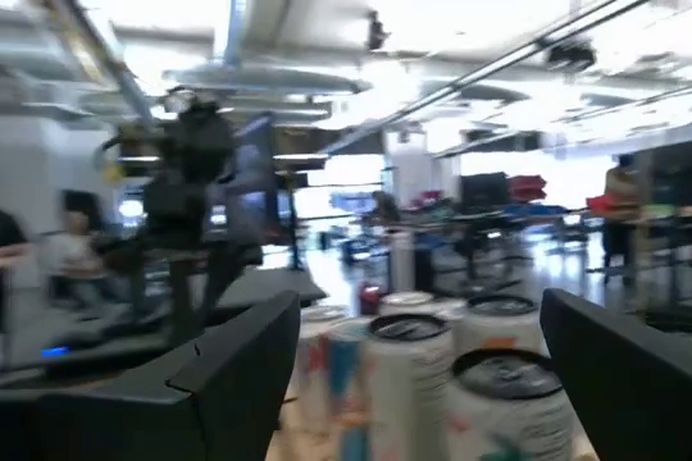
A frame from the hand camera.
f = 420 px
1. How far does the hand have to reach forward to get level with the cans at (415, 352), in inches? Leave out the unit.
4
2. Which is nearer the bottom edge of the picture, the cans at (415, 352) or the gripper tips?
the cans at (415, 352)
